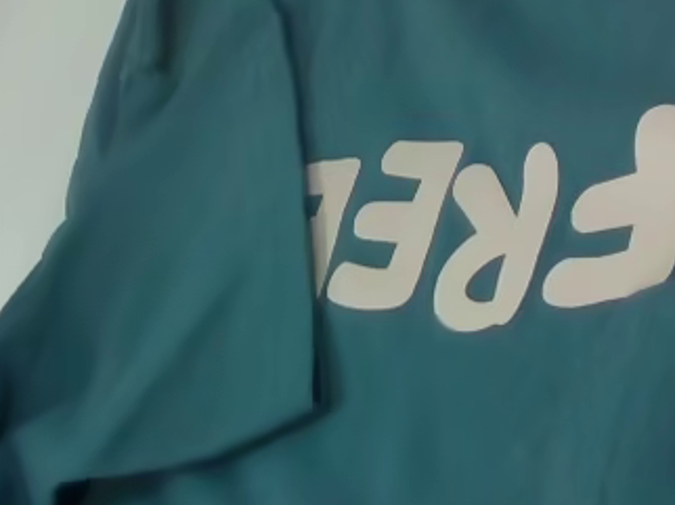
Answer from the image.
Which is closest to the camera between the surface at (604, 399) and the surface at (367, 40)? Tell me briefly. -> That would be the surface at (604, 399).
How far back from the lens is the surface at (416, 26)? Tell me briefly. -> Roughly 39.8 centimeters.
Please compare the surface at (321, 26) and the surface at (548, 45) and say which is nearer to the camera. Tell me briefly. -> Pretty sure it's the surface at (548, 45).
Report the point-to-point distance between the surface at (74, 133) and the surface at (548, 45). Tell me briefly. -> Around 27.0 centimeters, point to point.
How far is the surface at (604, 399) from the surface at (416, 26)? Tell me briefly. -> Roughly 15.9 centimeters.
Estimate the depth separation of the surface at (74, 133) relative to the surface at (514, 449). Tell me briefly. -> Depth difference is 26.6 centimeters.
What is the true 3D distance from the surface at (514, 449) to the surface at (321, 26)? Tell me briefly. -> approx 19.8 centimeters
